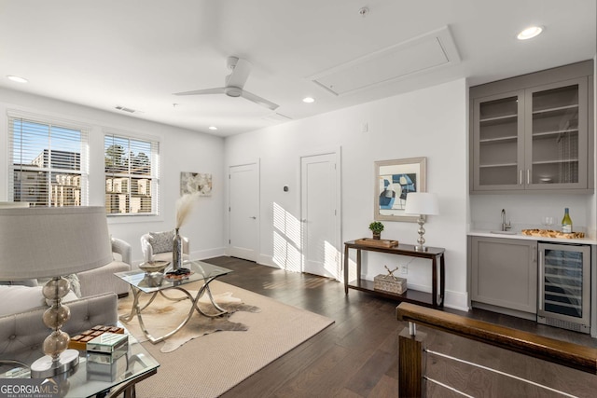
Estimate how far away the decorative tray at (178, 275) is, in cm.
281.6
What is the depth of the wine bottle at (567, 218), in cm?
303.3
